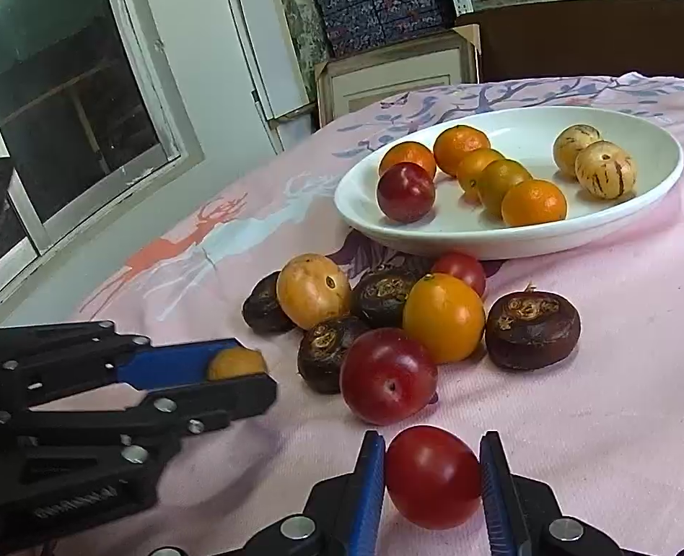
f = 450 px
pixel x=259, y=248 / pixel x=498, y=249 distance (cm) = 23
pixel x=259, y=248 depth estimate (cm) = 38
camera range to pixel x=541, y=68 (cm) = 110
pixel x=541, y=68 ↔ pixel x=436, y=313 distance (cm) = 123
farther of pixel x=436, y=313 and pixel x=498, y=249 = pixel x=498, y=249
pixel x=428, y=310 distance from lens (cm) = 18
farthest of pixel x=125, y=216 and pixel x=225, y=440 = pixel x=125, y=216
